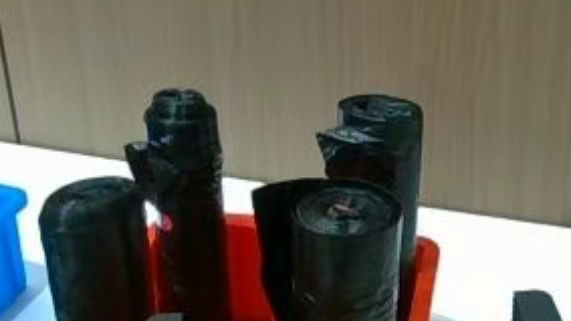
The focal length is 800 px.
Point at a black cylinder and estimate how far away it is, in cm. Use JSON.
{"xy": [95, 219], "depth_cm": 33.2}
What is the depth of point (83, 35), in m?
0.700
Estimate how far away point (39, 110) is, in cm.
74.6
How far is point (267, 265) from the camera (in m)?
0.346
